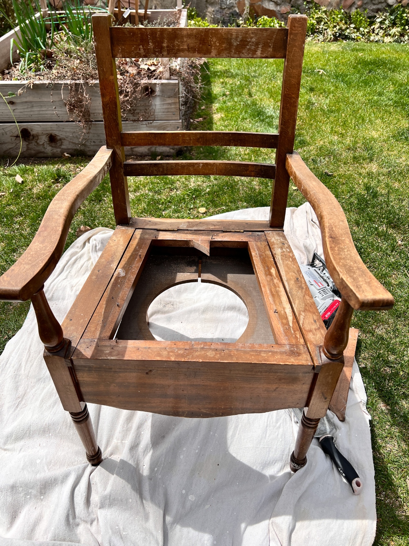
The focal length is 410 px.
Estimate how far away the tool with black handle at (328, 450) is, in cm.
145.5
